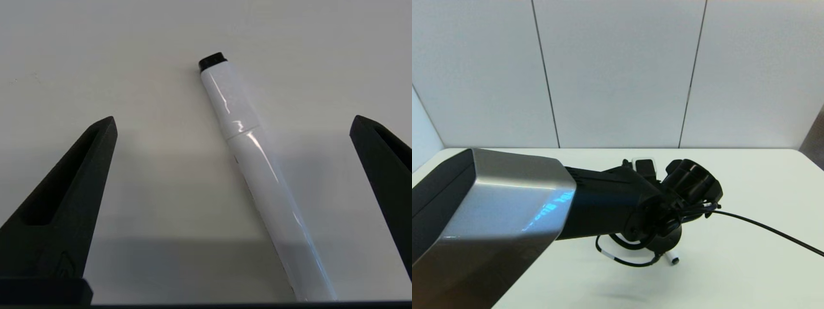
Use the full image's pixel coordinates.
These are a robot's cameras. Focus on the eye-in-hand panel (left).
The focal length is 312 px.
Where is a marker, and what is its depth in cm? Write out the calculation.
Position in the image: (258, 175)
Endpoints: (248, 188), (281, 173)
Apparent size = √((281 − 248)² + (188 − 173)²) = 36 px
Actual size ≈ 1.6 cm
Depth = focal length × actual size ÷ apparent size = 312 × 1.6 ÷ 36 = 13.9 cm
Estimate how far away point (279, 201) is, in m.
0.13
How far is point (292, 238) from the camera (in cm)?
12.9
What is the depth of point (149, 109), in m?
0.14
